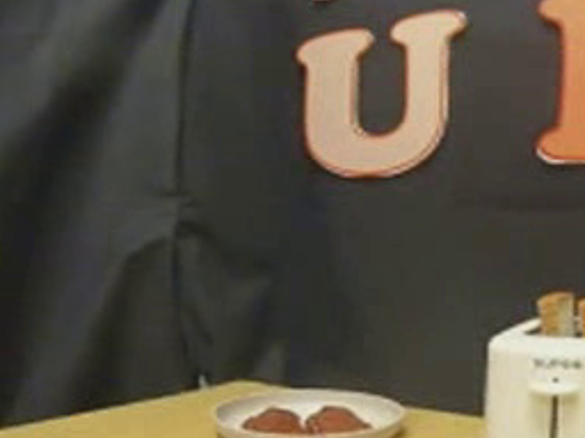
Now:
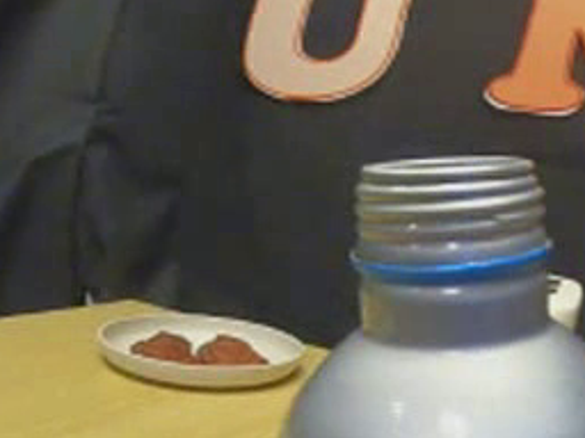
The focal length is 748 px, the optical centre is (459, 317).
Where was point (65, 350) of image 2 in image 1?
[182, 430]
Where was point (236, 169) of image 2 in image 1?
[323, 250]
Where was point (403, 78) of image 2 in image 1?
[458, 144]
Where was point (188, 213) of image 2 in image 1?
[281, 294]
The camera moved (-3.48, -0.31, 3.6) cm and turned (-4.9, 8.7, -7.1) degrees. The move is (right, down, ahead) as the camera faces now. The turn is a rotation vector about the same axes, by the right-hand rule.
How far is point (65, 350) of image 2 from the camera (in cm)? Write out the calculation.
Same point in image 1: (182, 430)
Lens distortion: too large to triangulate
Depth ≈ 67.9 cm
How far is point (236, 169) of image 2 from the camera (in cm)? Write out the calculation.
Same point in image 1: (323, 250)
Lens distortion: too large to triangulate
Depth ≈ 106.2 cm
